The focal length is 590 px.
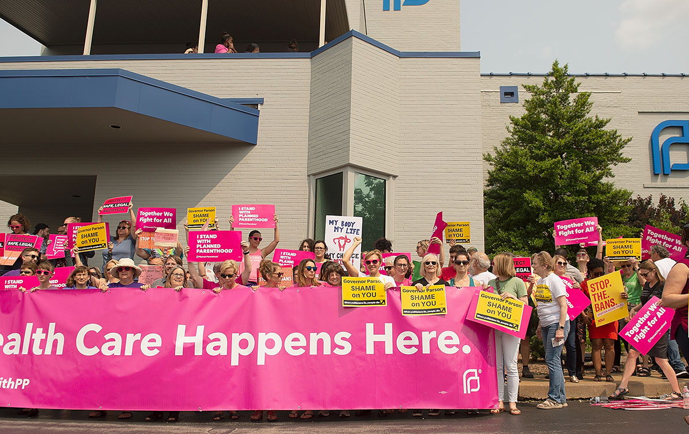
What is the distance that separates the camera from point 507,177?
2350 cm

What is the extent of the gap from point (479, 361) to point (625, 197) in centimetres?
1887

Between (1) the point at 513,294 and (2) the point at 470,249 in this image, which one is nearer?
(1) the point at 513,294

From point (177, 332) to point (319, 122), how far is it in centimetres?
821

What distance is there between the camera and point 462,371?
6555 millimetres

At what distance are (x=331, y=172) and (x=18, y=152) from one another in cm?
796

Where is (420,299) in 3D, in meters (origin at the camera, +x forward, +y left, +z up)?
(6.64, -0.86, -0.93)

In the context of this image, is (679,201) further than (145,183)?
Yes

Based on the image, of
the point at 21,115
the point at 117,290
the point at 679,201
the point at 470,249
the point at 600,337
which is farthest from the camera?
the point at 679,201

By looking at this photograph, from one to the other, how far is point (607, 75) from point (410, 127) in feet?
57.9

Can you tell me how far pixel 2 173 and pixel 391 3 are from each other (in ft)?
46.5

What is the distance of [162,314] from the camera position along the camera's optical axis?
6.66 m

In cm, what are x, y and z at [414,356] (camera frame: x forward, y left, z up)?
(654, -78, -153)

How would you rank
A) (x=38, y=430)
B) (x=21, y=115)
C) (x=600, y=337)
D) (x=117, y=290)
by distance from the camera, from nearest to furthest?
1. (x=38, y=430)
2. (x=117, y=290)
3. (x=600, y=337)
4. (x=21, y=115)

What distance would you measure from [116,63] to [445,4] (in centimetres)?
1196

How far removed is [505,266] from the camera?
23.0 feet

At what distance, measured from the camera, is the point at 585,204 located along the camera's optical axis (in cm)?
2213

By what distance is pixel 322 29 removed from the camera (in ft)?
49.6

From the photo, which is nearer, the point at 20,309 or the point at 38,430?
the point at 38,430

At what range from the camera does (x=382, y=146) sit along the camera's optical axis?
13.6 metres

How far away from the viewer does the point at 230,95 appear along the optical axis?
1459cm

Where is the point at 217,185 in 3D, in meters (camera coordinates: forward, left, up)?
(14.12, 3.05, 0.76)

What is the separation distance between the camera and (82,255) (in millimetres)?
10853
